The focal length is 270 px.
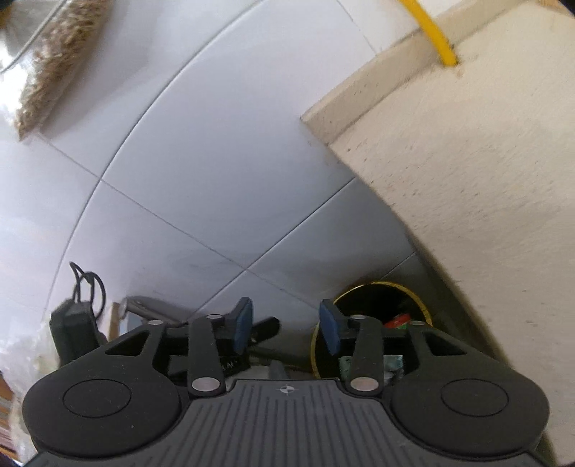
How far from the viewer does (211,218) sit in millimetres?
346

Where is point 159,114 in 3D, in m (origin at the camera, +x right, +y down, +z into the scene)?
(-0.137, -0.137, 0.239)

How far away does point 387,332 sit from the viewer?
84mm

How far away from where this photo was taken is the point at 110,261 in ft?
1.12

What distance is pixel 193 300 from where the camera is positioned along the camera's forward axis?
439mm

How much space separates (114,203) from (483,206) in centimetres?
38.4

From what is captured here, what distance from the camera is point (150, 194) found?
297 mm

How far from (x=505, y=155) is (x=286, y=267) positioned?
1.169 ft

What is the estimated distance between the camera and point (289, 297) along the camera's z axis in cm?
49.6

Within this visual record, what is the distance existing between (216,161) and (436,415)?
1.011ft

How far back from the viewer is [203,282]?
416 mm

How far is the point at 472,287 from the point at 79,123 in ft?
1.27

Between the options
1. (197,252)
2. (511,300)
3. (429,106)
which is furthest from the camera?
(197,252)

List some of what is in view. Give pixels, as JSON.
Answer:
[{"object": "cable", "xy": [104, 292]}, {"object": "brush", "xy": [54, 74]}]

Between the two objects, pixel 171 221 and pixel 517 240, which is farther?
pixel 171 221

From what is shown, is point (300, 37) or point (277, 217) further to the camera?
point (277, 217)

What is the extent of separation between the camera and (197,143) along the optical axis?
0.28 meters

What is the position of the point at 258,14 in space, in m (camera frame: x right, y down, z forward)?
(-0.029, -0.229, 0.196)
